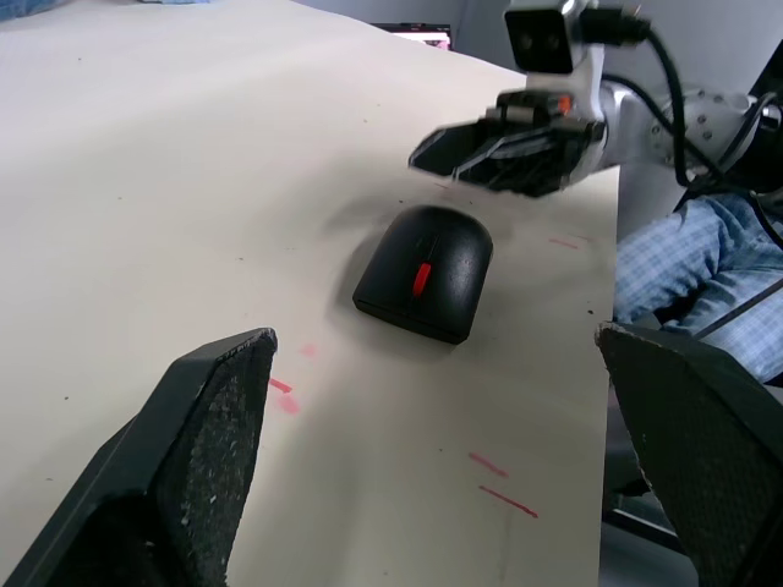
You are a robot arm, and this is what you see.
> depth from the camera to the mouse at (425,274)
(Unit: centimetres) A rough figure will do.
around 23 cm
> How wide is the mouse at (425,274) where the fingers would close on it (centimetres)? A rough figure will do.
around 6 cm
